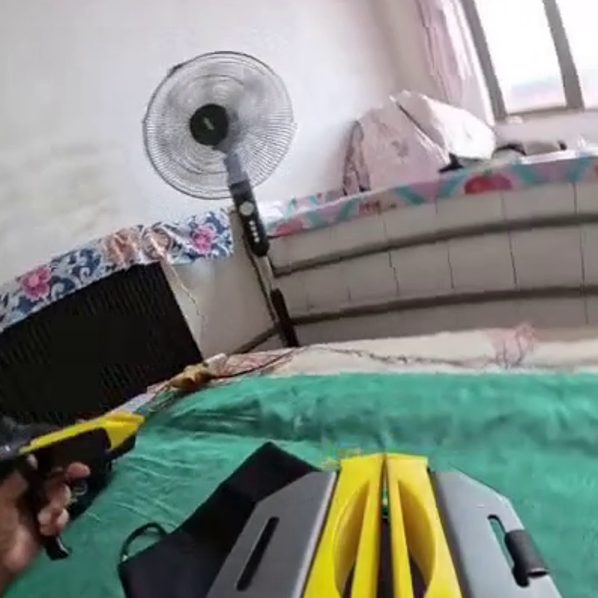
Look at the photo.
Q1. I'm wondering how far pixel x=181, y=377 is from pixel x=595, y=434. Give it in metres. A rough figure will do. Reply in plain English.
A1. Estimated: 1.0m.

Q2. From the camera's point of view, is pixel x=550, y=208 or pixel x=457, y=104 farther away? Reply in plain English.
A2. I'd go with pixel x=457, y=104.

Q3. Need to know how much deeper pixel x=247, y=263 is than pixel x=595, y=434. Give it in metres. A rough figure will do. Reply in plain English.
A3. 1.6m.

